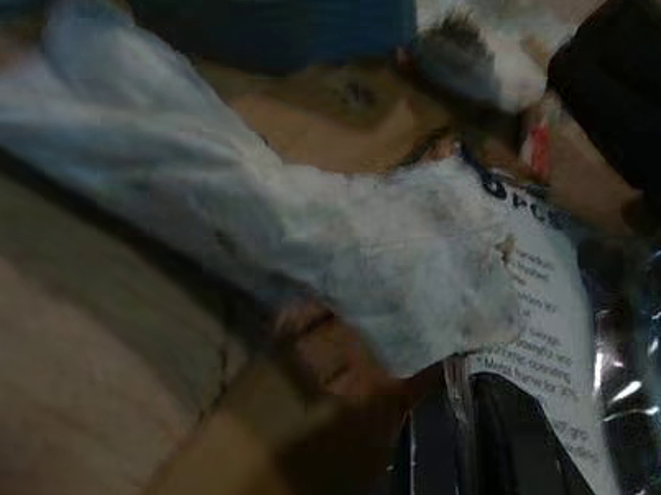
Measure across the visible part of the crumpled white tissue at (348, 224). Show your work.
Real span ≈ 10.8 cm
Opposite edges: (38, 54), (524, 320)
Span in pixels = √((524 - 38)² + (320 - 54)²) = 554 px
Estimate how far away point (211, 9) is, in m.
0.169
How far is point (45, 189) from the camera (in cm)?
14.4
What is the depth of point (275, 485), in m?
0.129
